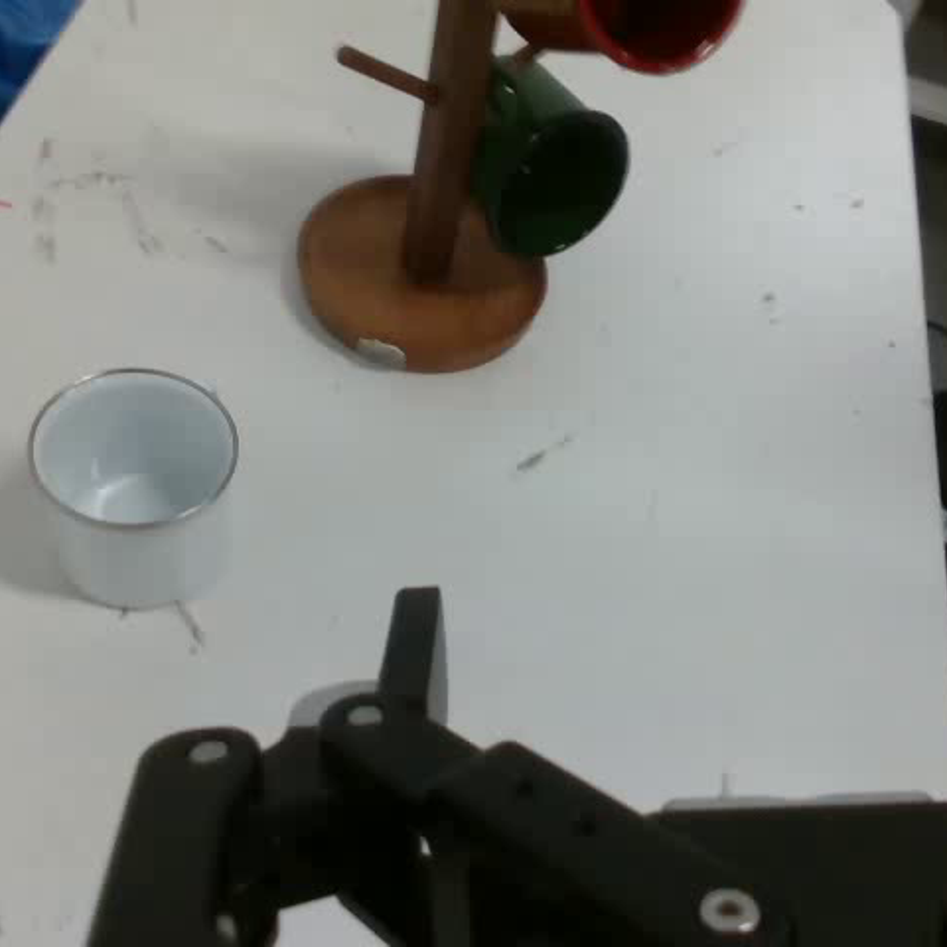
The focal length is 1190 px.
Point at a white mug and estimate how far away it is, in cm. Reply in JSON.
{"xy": [135, 444], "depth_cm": 55.0}
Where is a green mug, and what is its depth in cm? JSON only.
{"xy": [551, 162], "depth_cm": 63.6}
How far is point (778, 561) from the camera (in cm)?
64.3
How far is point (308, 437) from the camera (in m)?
0.63
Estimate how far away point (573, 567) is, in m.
0.61
